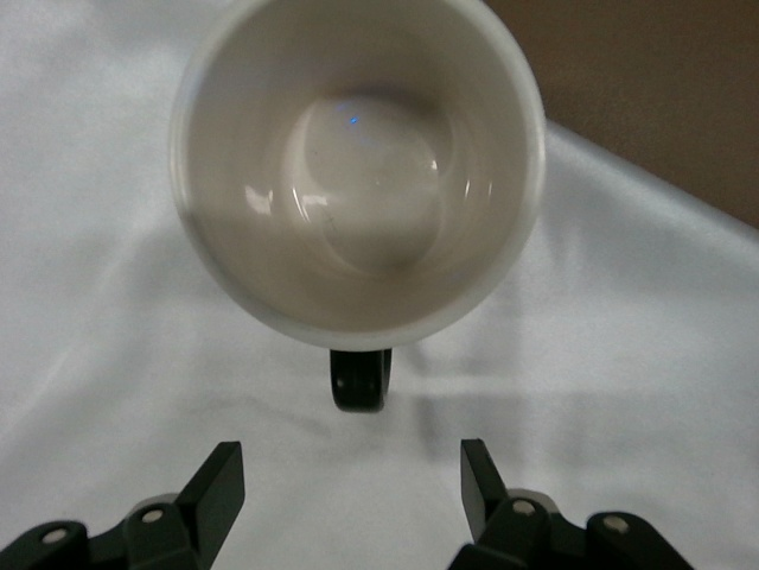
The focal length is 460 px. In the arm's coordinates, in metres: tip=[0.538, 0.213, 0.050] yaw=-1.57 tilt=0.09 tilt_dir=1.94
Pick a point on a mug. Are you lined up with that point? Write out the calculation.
Mug: at (355, 165)
Where the gripper would land: (366, 403)
Offset right in the image ≈ -0.003 m
Offset up in the image ≈ 0.105 m
Image right, in the arm's axes = (cos(yaw), sin(yaw)) = (cos(-1.57), sin(-1.57)) = (0.001, -1.000)
Image up, in the arm's axes = (-sin(yaw), cos(yaw)) = (1.000, 0.001)
Move = offset right * image right + offset up * image up = -0.003 * (0.001, -1.000) + 0.105 * (1.000, 0.001) = (0.105, 0.003) m
Goal = tip + move = (0.538, 0.213) + (0.105, 0.003) = (0.643, 0.216) m
Length of the move = sqrt(0.105^2 + 0.003^2) = 0.105 m
Lined up (within 0.02 m)? 0.105 >= 0.02, so no
